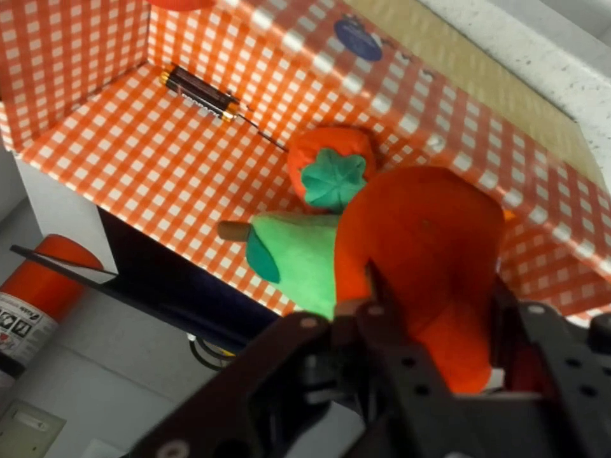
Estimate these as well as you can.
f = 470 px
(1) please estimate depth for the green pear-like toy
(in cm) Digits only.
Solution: 26.5
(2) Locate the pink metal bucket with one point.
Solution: no pink metal bucket in view
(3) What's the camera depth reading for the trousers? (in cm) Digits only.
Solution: not found
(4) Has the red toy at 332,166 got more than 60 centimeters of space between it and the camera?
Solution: nope
